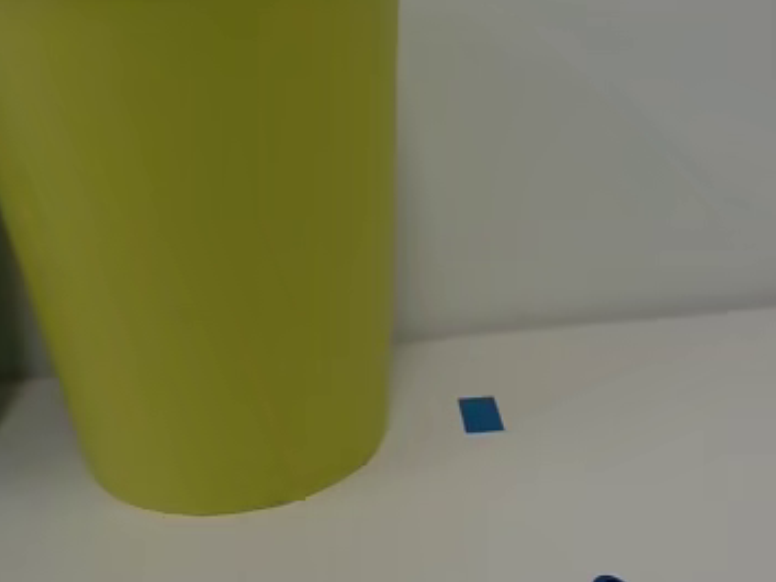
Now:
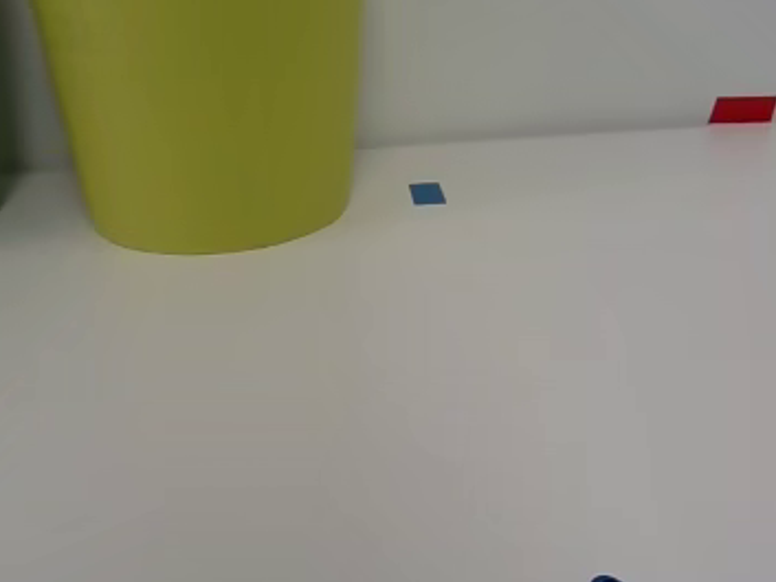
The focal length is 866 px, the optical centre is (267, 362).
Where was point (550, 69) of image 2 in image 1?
[615, 249]
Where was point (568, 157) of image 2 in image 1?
[643, 352]
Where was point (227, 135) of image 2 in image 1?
[235, 380]
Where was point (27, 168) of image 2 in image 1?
[28, 374]
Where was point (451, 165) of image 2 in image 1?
[506, 367]
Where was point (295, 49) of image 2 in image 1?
[313, 280]
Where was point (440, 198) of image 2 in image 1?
[495, 422]
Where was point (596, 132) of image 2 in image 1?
[673, 316]
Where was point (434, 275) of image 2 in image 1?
[492, 549]
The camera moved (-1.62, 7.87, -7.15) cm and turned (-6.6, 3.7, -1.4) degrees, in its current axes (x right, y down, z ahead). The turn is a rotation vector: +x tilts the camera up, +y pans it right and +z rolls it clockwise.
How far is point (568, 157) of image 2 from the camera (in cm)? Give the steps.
Match in image 1: (643, 352)
Lens distortion: small
Without the rotation = (643, 352) rotated by (6.6, -3.7, 1.4) degrees = (582, 262)
Disparity in y = 262 - 157 = 105 px
Pixels from centre = 262 - 362 = -100 px
Depth = (focal length × move down - pixels from centre × move ahead) / disparity = (866 × 7.87 - (-100) × (-7.15)) / 105 = (6815.42 - 715) / 105 = 6100.42 / 105 = 58.1 cm
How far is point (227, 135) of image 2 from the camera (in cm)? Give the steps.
Match in image 1: (235, 380)
Lens distortion: small
Without the rotation = (235, 380) rotated by (6.6, -3.7, 1.4) degrees = (179, 278)
Disparity in y = 278 - 135 = 143 px
Pixels from centre = 278 - 362 = -84 px
Depth = (focal length × move down - pixels from centre × move ahead) / disparity = (866 × 7.87 - (-84) × (-7.15)) / 143 = (6815.42 - 600.6) / 143 = 6214.82 / 143 = 43.5 cm
